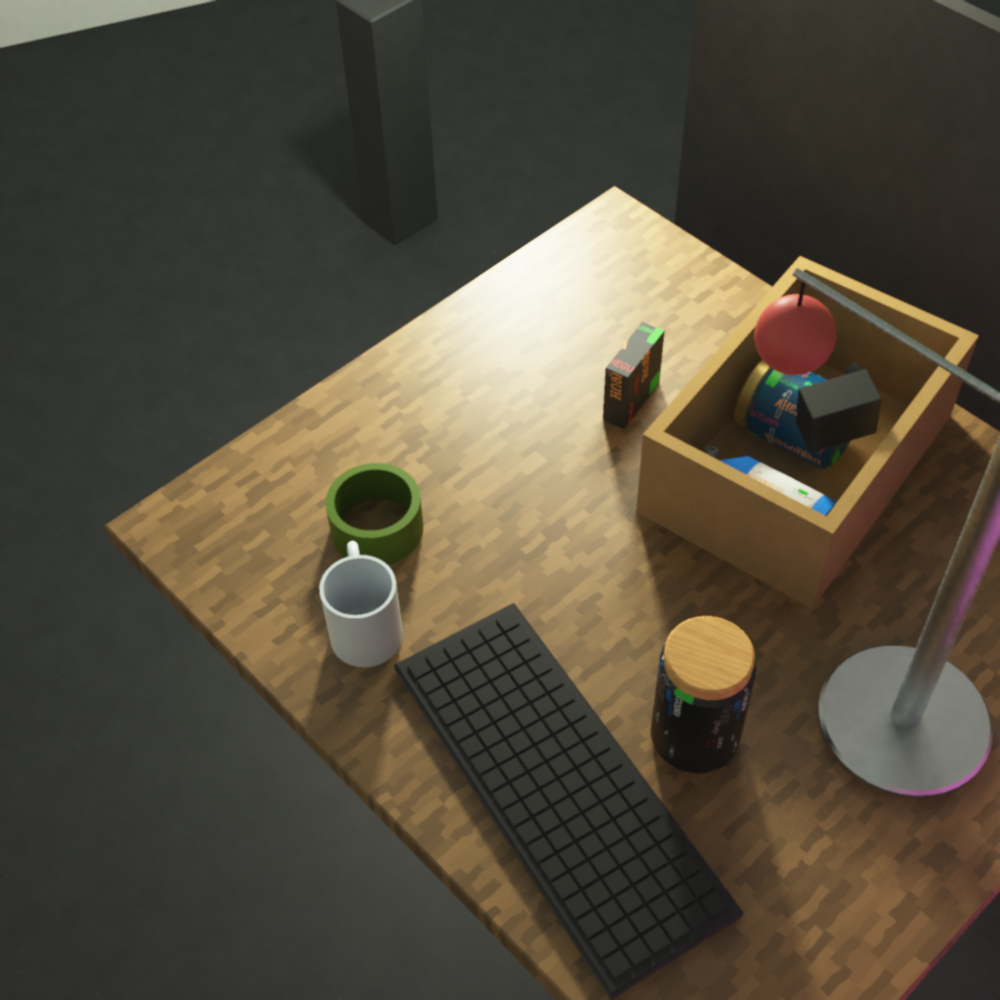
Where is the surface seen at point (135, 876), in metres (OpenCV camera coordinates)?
(-0.526, 0.543, 2.037)

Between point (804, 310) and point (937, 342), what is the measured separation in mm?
483

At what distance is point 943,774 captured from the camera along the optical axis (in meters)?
1.222

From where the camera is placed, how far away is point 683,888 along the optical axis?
3.807ft

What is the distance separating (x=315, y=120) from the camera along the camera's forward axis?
311.0 cm

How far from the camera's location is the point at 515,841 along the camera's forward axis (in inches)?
46.93

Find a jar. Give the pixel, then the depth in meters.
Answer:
(702,694), 1.137 meters

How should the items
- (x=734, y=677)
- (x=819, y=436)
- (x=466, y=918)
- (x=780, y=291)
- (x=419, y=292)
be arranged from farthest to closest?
(x=419, y=292), (x=466, y=918), (x=780, y=291), (x=819, y=436), (x=734, y=677)

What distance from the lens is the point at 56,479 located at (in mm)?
2496

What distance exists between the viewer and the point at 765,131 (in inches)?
66.26

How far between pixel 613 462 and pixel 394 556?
0.831 feet

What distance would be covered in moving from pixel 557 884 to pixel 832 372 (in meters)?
0.662

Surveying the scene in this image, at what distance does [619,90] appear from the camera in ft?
10.343

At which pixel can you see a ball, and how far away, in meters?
(795, 335), 0.987 meters

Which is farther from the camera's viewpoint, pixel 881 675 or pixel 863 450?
pixel 863 450

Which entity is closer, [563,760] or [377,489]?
[563,760]

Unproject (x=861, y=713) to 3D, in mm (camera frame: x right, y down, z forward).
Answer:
(323, 191, 1260)

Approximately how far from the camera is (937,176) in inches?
60.10

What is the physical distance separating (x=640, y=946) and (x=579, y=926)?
0.052 metres
